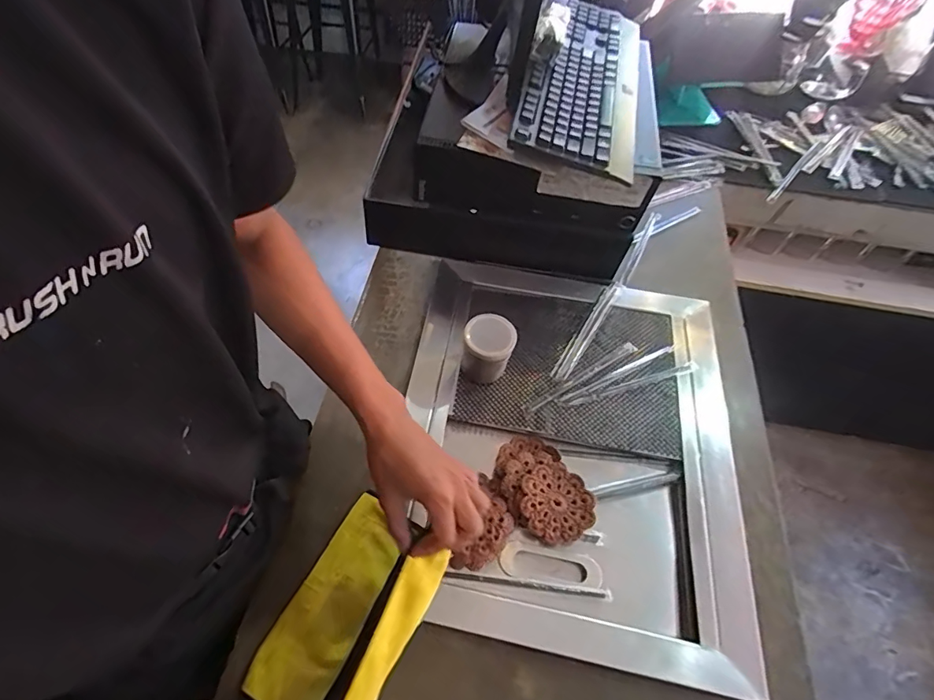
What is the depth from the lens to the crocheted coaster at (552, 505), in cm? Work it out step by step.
Opposite edges: (551, 465), (551, 545)
Physical span across the view: about 9.9 cm
Apparent span = 545 - 465 = 80 px
Focal length: about 470 px
Depth = focal length * physical span / apparent span = 470 * 9.9 / 80 = 58.2 cm
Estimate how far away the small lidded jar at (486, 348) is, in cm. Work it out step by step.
Opposite edges: (489, 313), (489, 384)
Physical span across the view: about 9.8 cm
Apparent span = 384 - 313 = 71 px
Depth = focal length * physical span / apparent span = 470 * 9.8 / 71 = 64.9 cm
